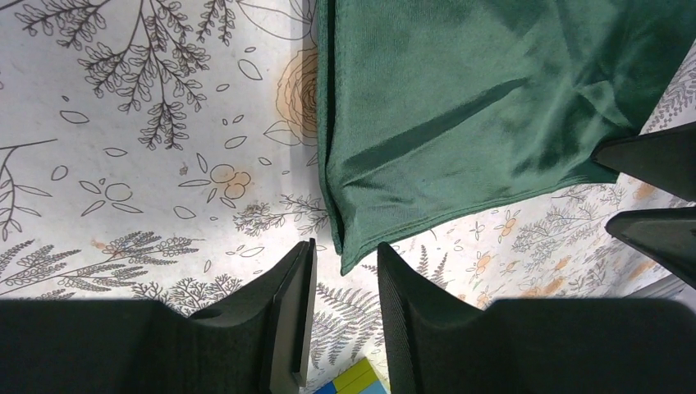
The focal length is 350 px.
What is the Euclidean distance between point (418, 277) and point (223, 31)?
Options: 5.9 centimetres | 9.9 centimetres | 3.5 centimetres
9.9 centimetres
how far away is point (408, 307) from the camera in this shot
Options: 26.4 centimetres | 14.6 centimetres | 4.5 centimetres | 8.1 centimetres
8.1 centimetres
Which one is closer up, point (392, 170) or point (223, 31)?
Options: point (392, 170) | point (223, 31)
point (223, 31)
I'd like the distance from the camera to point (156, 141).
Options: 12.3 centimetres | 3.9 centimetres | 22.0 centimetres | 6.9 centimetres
12.3 centimetres
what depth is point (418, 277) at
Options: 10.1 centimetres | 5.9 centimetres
10.1 centimetres
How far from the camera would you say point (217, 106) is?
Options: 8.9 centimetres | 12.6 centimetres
12.6 centimetres
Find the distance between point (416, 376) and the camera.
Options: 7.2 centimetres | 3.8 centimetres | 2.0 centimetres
7.2 centimetres
